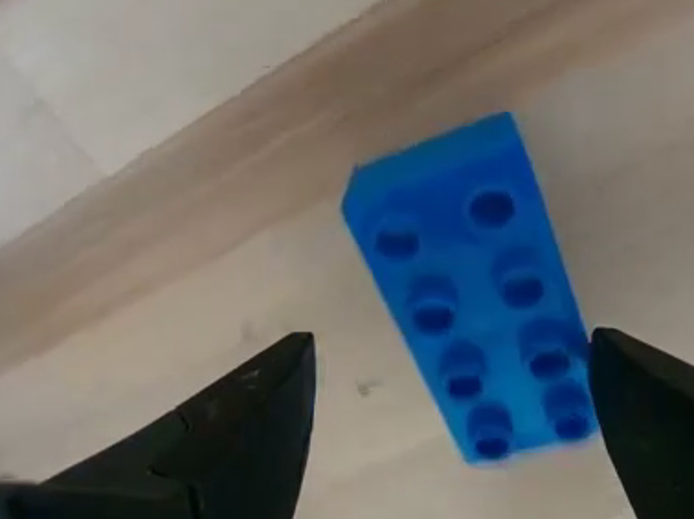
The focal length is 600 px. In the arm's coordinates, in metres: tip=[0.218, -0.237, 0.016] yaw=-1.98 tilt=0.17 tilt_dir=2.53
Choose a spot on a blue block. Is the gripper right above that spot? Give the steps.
Blue block: at (474, 287)
Spot straight below the gripper: (446, 348)
Gap right in the image ≈ 0.005 m
Gap up in the image ≈ 0.013 m
Image right, in the arm's axes = (cos(yaw), sin(yaw)) = (cos(-1.98), sin(-1.98)) = (-0.398, -0.917)
Image up, in the arm's axes = (-sin(yaw), cos(yaw)) = (0.917, -0.398)
Move = gap right × image right + gap up × image up = 0.005 × (-0.398, -0.917) + 0.013 × (0.917, -0.398) = (0.010, -0.010) m
Goal = tip + move = (0.218, -0.237) + (0.010, -0.010) = (0.228, -0.247) m
Length of the move = √(0.010² + (-0.010)²) = 0.014 m
Lined up (within 0.02 m)? 0.014 < 0.02, so yes
